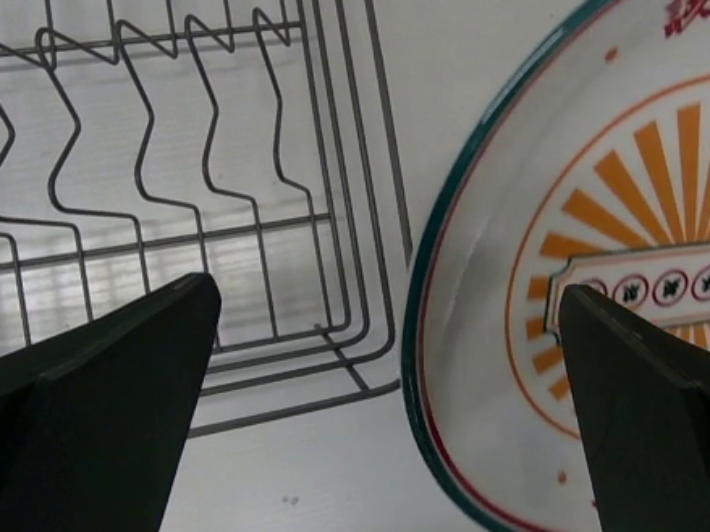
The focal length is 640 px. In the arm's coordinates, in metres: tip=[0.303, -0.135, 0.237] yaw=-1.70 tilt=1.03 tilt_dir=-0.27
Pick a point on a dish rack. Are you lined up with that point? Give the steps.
Dish rack: pixel (143, 97)
Going straight down, the gripper lands at: (314, 297)
Error right in the image ≈ -0.100 m
Error up in the image ≈ 0.110 m
Image right, in the arm's axes = (cos(yaw), sin(yaw)) = (cos(-1.70), sin(-1.70)) = (-0.129, -0.992)
Image up, in the arm's axes = (-sin(yaw), cos(yaw)) = (0.992, -0.129)
Move = error right * image right + error up * image up = -0.100 * (-0.129, -0.992) + 0.110 * (0.992, -0.129) = (0.122, 0.085) m
Goal = tip + move = (0.303, -0.135) + (0.122, 0.085) = (0.425, -0.050) m
Length of the move = sqrt(0.122^2 + 0.085^2) = 0.149 m
Lined up (within 0.02 m)? 0.149 >= 0.02, so no
